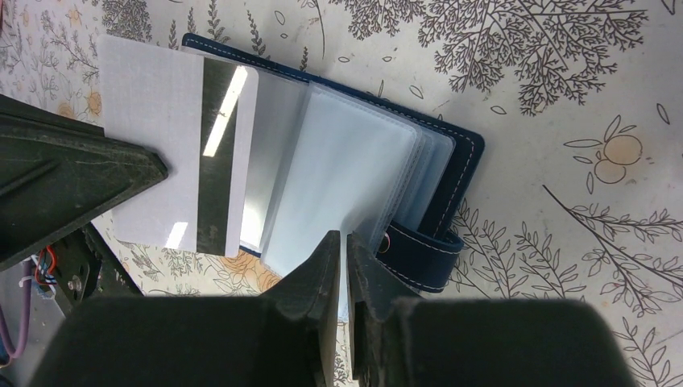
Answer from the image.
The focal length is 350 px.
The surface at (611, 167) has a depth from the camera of 114 mm.
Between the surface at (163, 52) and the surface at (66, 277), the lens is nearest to the surface at (163, 52).
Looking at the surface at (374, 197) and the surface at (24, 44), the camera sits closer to the surface at (374, 197).
